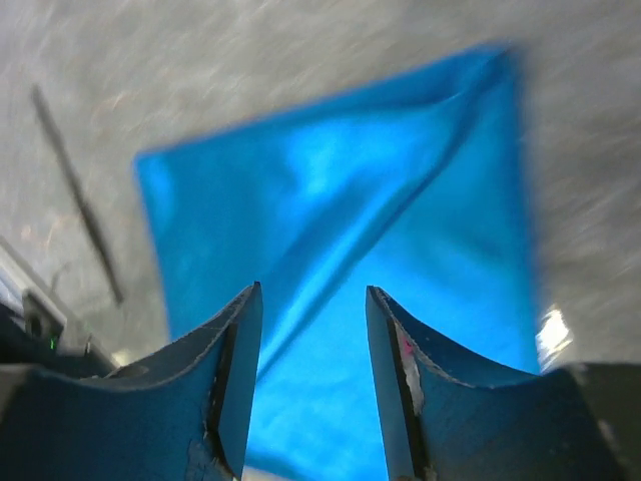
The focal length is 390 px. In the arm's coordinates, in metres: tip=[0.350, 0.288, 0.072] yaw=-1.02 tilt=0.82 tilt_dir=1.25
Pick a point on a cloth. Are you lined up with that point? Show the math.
Cloth: at (401, 251)
Where the gripper would land, going straight down: (378, 258)
Gap right in the picture ≈ 0.012 m
Gap up in the picture ≈ 0.006 m
Picture right, in the arm's axes = (cos(yaw), sin(yaw)) = (cos(-1.02), sin(-1.02)) = (0.523, -0.852)
Picture up, in the arm's axes = (-sin(yaw), cos(yaw)) = (0.852, 0.523)
Move = gap right × picture right + gap up × picture up = 0.012 × (0.523, -0.852) + 0.006 × (0.852, 0.523) = (0.011, -0.007) m
Goal = tip + move = (0.350, 0.288) + (0.011, -0.007) = (0.361, 0.281) m
Length of the move = √(0.011² + (-0.007)²) = 0.013 m
Lined up (within 0.02 m)? 0.013 < 0.02, so yes
